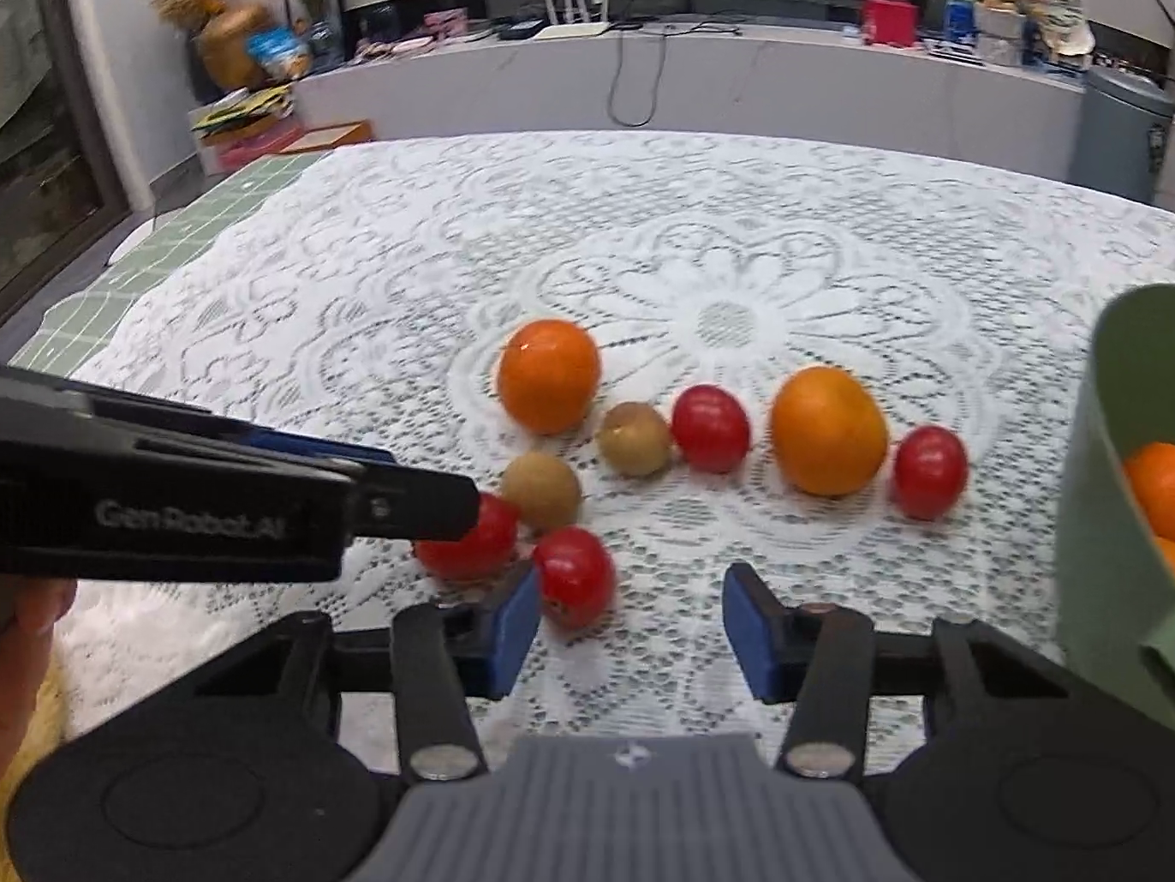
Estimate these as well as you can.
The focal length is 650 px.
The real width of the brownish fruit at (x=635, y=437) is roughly three centimetres.
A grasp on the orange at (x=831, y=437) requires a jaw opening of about four centimetres.
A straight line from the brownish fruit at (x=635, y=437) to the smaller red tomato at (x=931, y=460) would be ten centimetres long.
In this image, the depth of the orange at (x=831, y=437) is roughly twenty centimetres.
